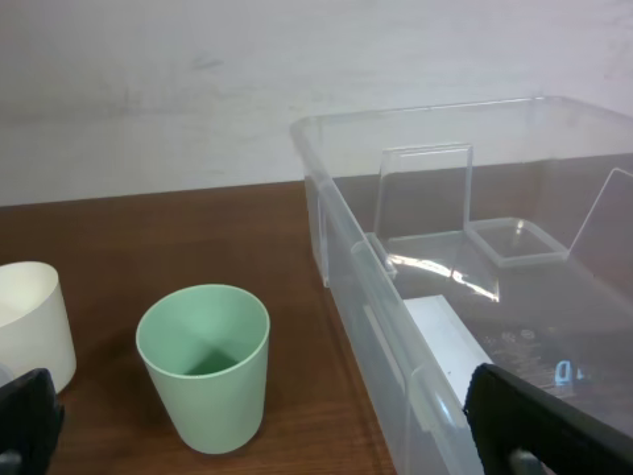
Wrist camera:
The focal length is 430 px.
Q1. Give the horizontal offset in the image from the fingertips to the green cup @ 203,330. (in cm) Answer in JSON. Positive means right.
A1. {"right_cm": -4.3}

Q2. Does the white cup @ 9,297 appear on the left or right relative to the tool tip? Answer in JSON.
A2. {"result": "left"}

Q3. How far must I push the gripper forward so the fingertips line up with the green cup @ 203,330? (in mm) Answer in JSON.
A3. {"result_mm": 163}

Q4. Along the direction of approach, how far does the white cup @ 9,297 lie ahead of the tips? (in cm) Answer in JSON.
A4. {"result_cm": 19.9}

